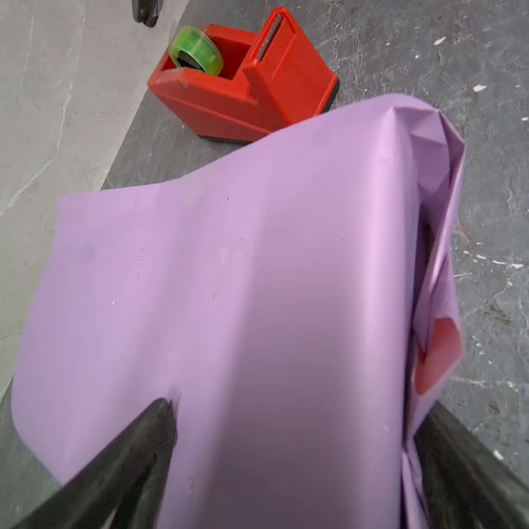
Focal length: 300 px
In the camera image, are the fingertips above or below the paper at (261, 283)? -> The fingertips appear below the paper at (261, 283) in the camera image.
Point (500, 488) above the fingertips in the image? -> No.
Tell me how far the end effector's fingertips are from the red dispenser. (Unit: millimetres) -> Distance is 176 mm.
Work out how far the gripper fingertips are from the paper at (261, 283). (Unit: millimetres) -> The paper is 43 mm away.
